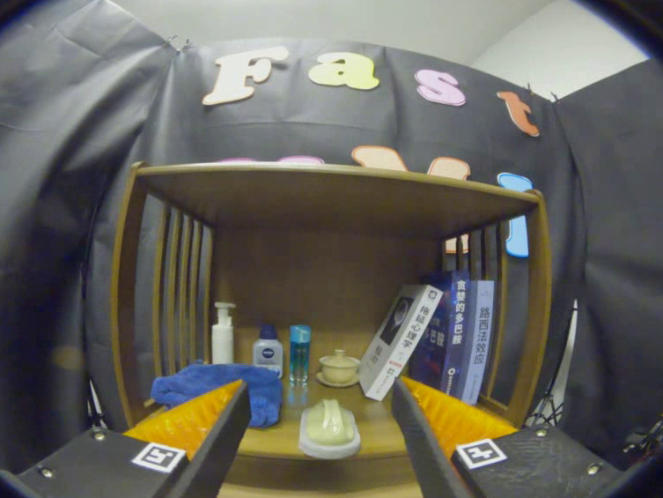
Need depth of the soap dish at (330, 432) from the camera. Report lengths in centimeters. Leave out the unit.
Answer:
26.2
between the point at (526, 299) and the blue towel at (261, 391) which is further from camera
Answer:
point at (526, 299)
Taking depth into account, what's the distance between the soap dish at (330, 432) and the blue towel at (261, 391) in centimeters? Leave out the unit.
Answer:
12.6
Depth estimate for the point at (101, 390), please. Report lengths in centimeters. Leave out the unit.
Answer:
49.6
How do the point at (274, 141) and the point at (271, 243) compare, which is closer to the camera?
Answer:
point at (271, 243)
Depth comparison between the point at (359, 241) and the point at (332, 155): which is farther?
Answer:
point at (332, 155)
